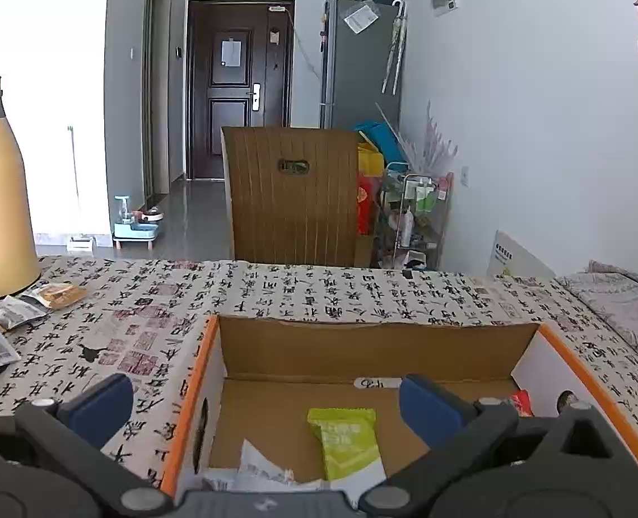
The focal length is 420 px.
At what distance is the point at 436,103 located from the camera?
7.177 ft

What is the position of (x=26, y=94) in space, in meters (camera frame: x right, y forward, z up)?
(-1.893, 2.116, 1.130)

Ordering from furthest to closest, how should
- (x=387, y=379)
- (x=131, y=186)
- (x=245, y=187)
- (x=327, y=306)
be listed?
(x=131, y=186) > (x=245, y=187) > (x=327, y=306) > (x=387, y=379)

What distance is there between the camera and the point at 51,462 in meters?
0.061

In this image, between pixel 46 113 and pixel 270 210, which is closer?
pixel 270 210

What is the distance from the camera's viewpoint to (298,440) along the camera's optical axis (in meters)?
0.314

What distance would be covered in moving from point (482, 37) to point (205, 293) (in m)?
1.716

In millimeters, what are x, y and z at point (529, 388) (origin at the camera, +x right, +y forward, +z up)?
(216, 370, -127)

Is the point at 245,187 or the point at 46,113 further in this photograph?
the point at 46,113

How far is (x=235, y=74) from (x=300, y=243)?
3778mm

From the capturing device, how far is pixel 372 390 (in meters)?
0.383

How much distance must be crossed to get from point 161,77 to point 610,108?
11.991ft

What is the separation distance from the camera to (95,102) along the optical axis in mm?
2236

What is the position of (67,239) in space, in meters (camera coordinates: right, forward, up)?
(-1.731, 2.528, 0.147)

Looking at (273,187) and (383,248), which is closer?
(273,187)

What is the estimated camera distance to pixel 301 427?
329mm

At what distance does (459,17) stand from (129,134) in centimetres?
237.0

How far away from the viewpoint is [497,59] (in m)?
1.480

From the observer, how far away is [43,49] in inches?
79.77

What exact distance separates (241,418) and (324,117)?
2928 mm

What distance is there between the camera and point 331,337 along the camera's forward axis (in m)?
0.369

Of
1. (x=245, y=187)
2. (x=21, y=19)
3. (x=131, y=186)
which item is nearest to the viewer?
(x=245, y=187)

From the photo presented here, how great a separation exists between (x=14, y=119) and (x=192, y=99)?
237.0cm
